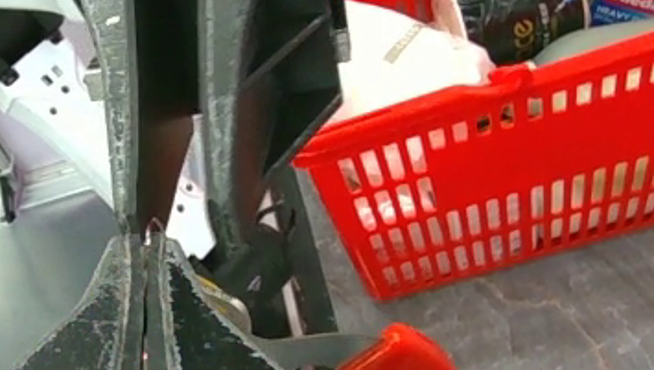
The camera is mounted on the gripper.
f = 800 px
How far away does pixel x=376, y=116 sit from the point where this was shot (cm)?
From where the picture was taken, pixel x=376, y=116 is about 52.1 centimeters away.

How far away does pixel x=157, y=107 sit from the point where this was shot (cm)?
From where the picture was taken, pixel x=157, y=107 is about 17.8 centimeters away.

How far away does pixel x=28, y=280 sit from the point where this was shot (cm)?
From where the picture was taken, pixel x=28, y=280 is about 79.4 centimeters away.

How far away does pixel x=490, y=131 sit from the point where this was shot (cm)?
From where the picture was taken, pixel x=490, y=131 is about 55.8 centimeters away.

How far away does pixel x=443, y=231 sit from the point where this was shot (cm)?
From where the picture was taken, pixel x=443, y=231 is about 63.8 centimeters away.

